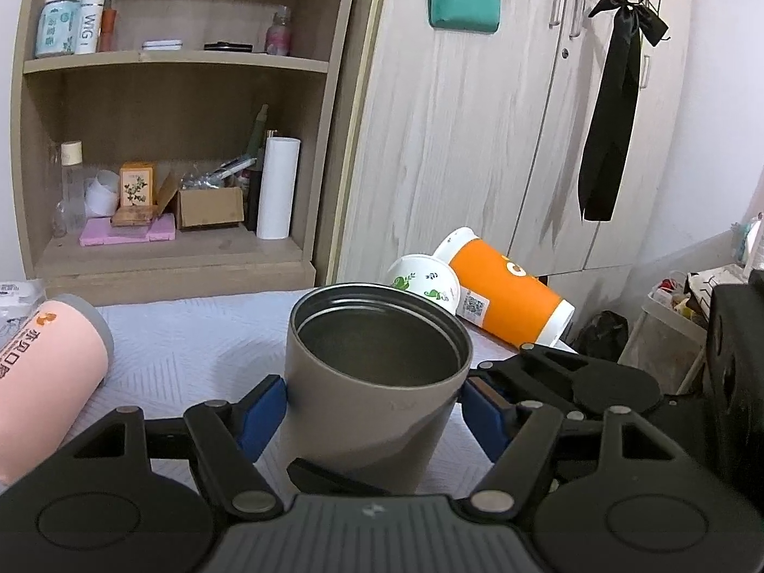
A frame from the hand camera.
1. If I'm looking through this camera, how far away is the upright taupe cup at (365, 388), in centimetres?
12.4cm
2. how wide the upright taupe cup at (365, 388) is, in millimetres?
62mm
